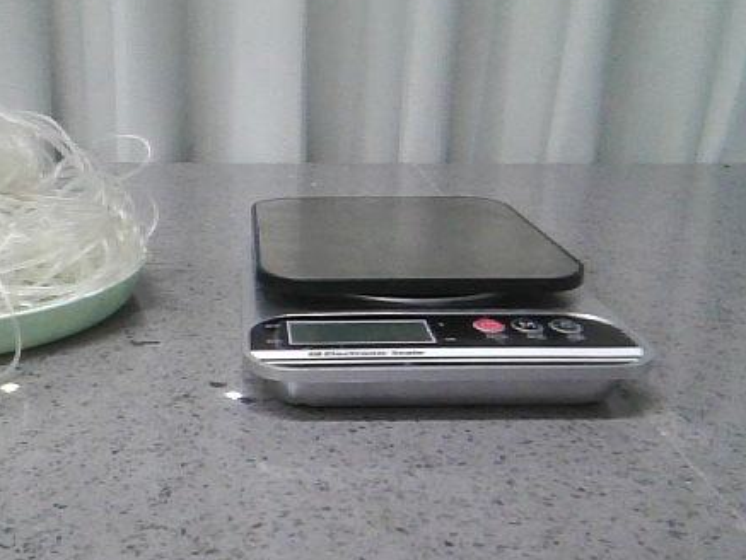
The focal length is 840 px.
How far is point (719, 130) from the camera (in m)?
0.748
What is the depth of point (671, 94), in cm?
80.0
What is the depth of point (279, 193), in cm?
77.4
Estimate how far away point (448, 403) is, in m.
0.299
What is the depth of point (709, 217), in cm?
77.5
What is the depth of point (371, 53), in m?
0.796
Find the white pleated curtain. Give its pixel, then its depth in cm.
(214, 69), 80.4 cm
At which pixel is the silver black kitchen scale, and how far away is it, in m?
(410, 303), 0.343 m
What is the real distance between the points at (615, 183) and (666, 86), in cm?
9.7
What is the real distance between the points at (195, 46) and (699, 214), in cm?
49.6
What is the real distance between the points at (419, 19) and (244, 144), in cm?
18.3
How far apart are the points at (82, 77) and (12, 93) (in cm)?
8.2
